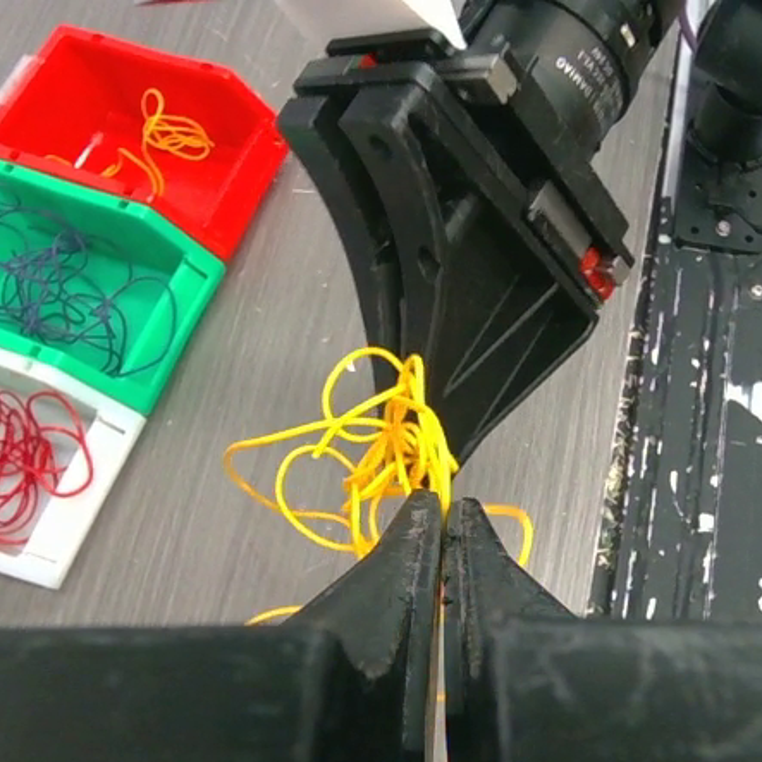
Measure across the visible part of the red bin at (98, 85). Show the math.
Actual size: about 18.8 cm
Opposite edges: (19, 73), (269, 184)
Size in pixels = sqrt((269 - 19)^2 + (184 - 73)^2) = 274 px
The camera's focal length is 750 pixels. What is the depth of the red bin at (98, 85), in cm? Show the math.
Distance from the camera = focal length * actual size / size in pixels = 750 * 18.8 / 274 = 51.5 cm
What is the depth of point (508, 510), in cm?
48.7
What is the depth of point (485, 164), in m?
0.190
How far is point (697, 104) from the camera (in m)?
0.570
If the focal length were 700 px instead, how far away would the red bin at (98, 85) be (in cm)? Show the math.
Distance from the camera = focal length * actual size / size in pixels = 700 * 18.8 / 274 = 48.0 cm
